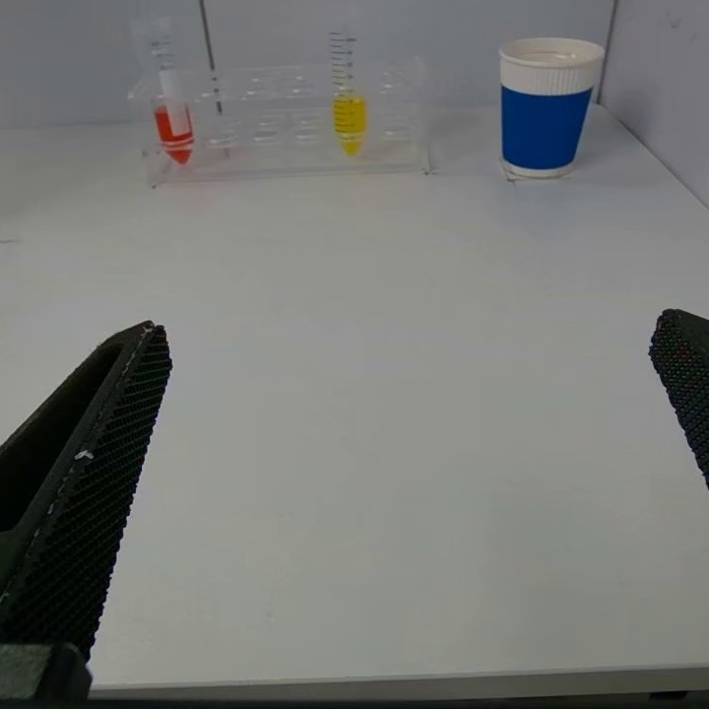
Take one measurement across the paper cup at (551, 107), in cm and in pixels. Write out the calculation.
Actual size ≈ 6.4 cm
Endpoints: (501, 107), (587, 107)
Size in the image = 587 − 501 = 86 px
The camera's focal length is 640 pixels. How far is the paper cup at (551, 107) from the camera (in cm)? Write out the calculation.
Distance from the camera = focal length × actual size / size in the image = 640 × 6.4 / 86 = 47.6 cm
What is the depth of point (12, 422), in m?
0.315
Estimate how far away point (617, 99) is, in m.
0.620
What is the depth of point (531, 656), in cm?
21.3
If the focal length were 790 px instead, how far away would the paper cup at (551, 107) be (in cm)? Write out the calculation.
Distance from the camera = focal length × actual size / size in the image = 790 × 6.4 / 86 = 58.8 cm
